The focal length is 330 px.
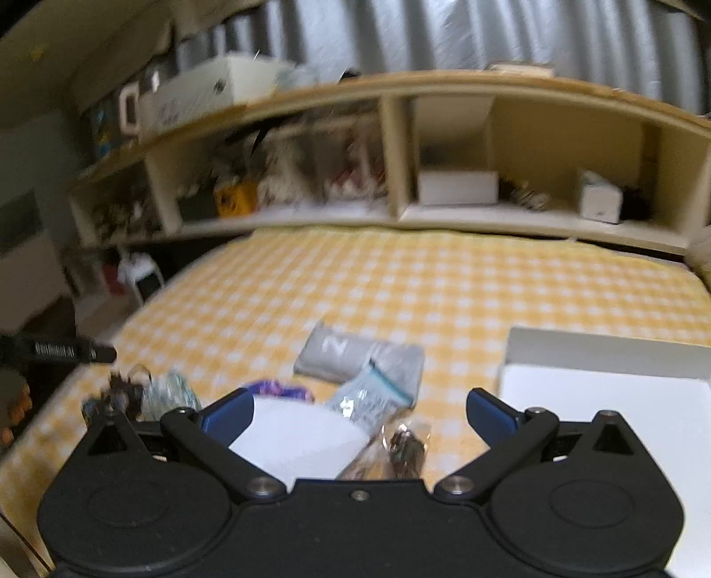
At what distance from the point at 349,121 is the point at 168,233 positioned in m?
0.62

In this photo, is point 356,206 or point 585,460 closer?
point 585,460

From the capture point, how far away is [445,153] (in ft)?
2.29

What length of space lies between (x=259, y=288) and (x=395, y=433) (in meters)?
0.34

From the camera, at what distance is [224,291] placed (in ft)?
1.71

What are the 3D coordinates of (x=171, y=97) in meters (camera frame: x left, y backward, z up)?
(0.430, -0.538, 0.476)

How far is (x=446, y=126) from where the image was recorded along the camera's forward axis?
620mm

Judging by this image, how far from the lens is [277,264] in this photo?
0.57 m

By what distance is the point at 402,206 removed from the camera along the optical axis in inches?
25.27

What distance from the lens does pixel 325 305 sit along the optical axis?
463mm

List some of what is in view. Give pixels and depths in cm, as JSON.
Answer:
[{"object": "small teal-edged packet", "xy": [369, 396], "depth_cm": 31.6}, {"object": "white open box", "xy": [622, 400], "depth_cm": 26.0}, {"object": "wooden headboard shelf", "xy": [400, 214], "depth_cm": 63.2}]

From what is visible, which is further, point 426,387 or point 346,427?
point 426,387

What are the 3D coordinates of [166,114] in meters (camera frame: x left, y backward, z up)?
(0.452, -0.565, 0.449)

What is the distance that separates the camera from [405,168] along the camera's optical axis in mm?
634

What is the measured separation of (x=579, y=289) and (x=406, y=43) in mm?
731

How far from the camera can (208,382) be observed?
364 mm

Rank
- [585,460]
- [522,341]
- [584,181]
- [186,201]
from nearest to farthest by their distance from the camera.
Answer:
[585,460] < [522,341] < [584,181] < [186,201]

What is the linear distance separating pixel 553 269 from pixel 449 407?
311 mm
